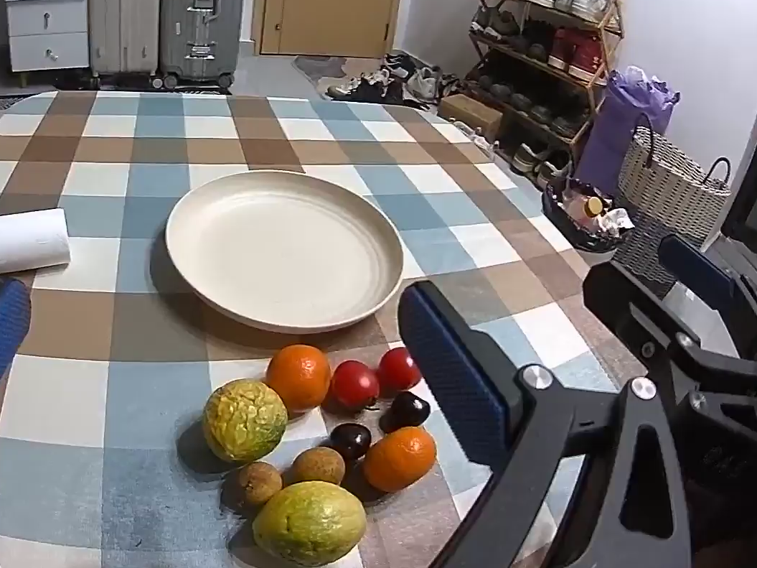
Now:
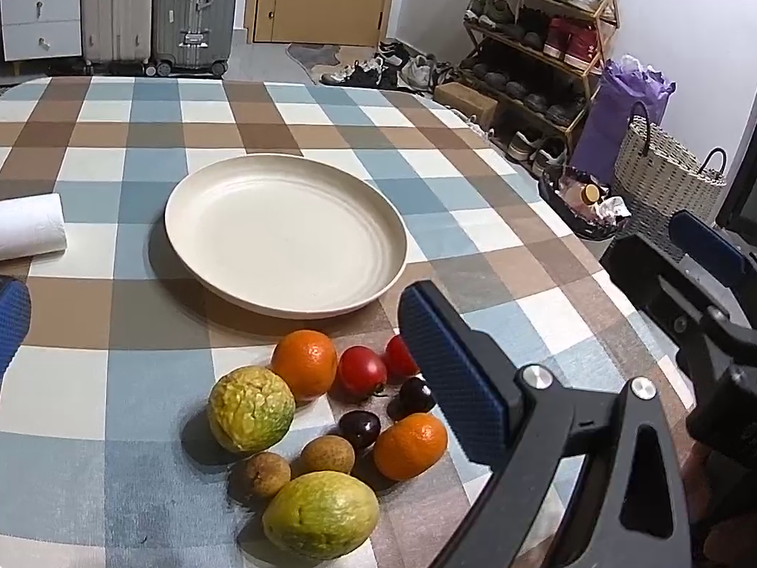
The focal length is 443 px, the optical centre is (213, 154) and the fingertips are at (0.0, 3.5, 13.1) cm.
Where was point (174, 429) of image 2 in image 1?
[170, 437]
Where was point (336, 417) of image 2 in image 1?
[329, 429]
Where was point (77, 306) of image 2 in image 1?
[80, 318]
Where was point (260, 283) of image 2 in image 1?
[258, 298]
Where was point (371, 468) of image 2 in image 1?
[361, 479]
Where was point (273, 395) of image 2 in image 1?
[266, 407]
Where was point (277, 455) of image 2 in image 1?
[268, 465]
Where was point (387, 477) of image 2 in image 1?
[376, 488]
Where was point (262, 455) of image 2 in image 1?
[255, 465]
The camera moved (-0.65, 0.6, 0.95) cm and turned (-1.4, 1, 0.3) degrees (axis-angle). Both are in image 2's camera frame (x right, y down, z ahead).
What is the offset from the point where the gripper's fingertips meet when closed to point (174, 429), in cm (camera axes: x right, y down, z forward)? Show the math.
Match in image 1: (170, 437)
Lens distortion: significant, but it mostly cancels in the depth
Without the rotation = (170, 437) rotated by (1.4, -1, -0.3) degrees = (164, 423)
Parallax in x = 164 - 174 = -10 px
Pixels from centre = 164 - 213 = -49 px
Depth = (focal length * move right - pixels from centre * move ahead) / parallax = (443 * (-0.65) - (-49) * 0.95) / (-10) = (-287.95 - (-46.55)) / (-10) = -241.4 / (-10) = 24.1 cm
Right of the camera: about -2.5 cm
Down from the camera: about 17.3 cm
From the fingertips = (right, down, depth) - fingertips = (-2.5, 17.3, 24.1) - (0.0, 3.5, 13.1) = (-2.5, 13.8, 11.0) cm
If I closed now, would that point be between the fingertips? no
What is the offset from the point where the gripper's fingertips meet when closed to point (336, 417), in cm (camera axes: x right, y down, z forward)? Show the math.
Match in image 1: (329, 429)
Lens distortion: significant, but it mostly cancels in the depth
Without the rotation = (329, 429) rotated by (1.4, -1, -0.3) degrees = (321, 412)
Parallax in x = 321 - 336 = -15 px
Pixels from centre = 321 - 213 = 108 px
Depth = (focal length * move right - pixels from centre * move ahead) / parallax = (443 * (-0.65) - 108 * 0.95) / (-15) = (-287.95 - 102.6) / (-15) = -390.55 / (-15) = 26.0 cm
Right of the camera: about 8.6 cm
Down from the camera: about 18.2 cm
From the fingertips = (right, down, depth) - fingertips = (8.6, 18.2, 26.0) - (0.0, 3.5, 13.1) = (8.6, 14.7, 12.9) cm
If I closed now, would that point be between the fingertips? no
